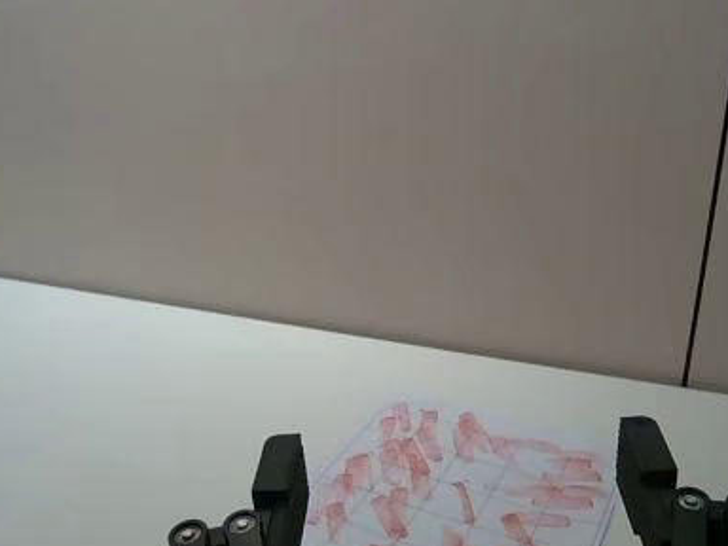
The camera is separated from pixel (649, 359) by 63.6 cm.
Given pixel (40, 497) and pixel (382, 285), the farther one from the lens is pixel (382, 285).
Between pixel (378, 273) and pixel (634, 268), the one that lies farther from the camera is pixel (378, 273).
The scene depth at pixel (2, 524) is 53.1 cm.
Along the camera's viewing axis, pixel (201, 304) is 80.3 cm out.
Going straight from pixel (2, 524) to pixel (40, 497) covers 2.8 cm.
